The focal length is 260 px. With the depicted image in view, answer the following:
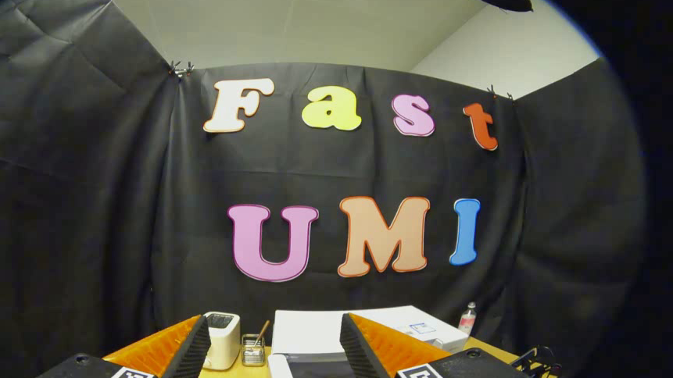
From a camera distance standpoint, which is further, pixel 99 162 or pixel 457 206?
pixel 457 206

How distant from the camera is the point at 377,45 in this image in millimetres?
2189

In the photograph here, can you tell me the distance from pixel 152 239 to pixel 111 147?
0.392 meters

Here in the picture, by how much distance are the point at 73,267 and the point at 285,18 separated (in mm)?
2442

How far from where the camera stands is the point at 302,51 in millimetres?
2146

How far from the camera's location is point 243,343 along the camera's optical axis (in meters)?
0.602

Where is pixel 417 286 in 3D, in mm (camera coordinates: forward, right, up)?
(844, 323, -397)

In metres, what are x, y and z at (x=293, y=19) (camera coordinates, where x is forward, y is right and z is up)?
(1.752, -0.249, 1.761)

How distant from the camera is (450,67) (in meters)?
2.034

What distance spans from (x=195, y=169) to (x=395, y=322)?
85.5 centimetres

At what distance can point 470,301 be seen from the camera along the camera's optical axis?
86.9 centimetres

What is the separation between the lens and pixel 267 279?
0.761m

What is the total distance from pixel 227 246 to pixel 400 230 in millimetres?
605

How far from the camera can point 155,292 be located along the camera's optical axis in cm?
63.4

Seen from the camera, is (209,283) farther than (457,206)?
No

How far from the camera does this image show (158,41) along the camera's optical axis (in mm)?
1465

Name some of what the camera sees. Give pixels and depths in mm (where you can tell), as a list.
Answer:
- little clear cup [253, 351]
- small white rounded container [223, 340]: 489 mm

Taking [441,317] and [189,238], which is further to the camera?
[441,317]
